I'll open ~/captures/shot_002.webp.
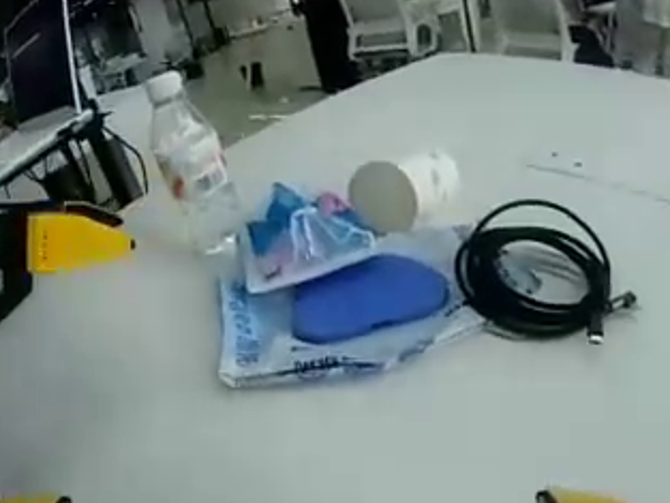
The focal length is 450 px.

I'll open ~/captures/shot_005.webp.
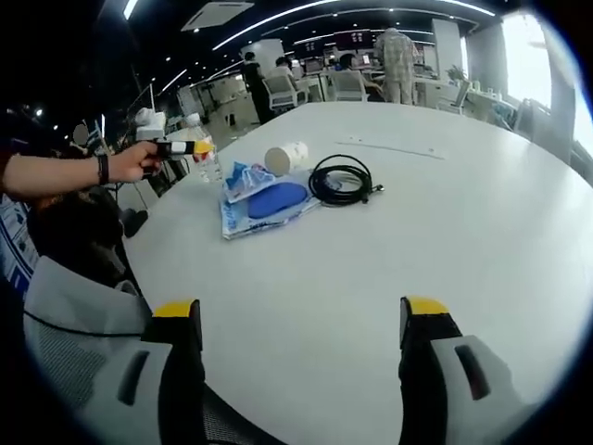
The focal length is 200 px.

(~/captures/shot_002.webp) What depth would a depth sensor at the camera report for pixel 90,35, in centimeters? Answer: 479.0 cm.
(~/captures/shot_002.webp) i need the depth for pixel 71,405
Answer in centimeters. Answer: 28.2 cm.
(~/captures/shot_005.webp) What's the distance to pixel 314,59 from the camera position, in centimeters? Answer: 266.1 cm.
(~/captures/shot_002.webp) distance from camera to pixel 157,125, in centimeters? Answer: 36.2 cm.
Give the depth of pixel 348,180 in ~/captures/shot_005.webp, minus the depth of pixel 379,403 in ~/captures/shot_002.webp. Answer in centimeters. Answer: 11.6 cm.
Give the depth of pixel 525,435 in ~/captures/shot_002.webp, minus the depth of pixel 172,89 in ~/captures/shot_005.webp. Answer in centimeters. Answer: -360.4 cm.
